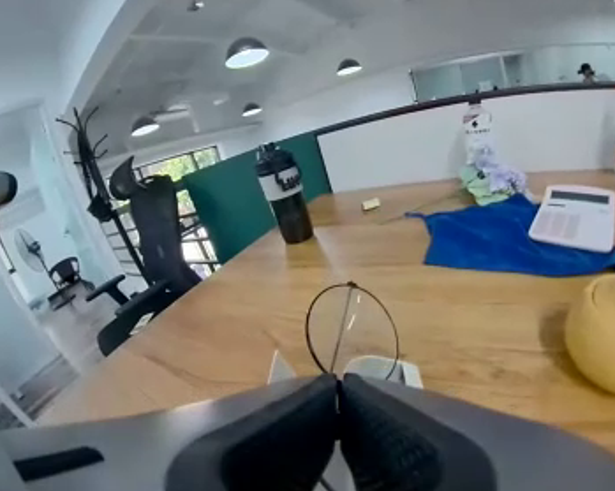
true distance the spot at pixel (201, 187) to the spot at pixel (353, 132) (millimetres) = 742
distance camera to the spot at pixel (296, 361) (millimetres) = 269
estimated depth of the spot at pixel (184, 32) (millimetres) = 3324
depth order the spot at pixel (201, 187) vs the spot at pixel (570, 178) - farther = spot at pixel (201, 187)
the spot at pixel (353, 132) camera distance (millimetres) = 791
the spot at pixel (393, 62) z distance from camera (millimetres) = 4662
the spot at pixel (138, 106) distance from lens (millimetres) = 4450
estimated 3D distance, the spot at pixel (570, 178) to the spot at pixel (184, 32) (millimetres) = 5018
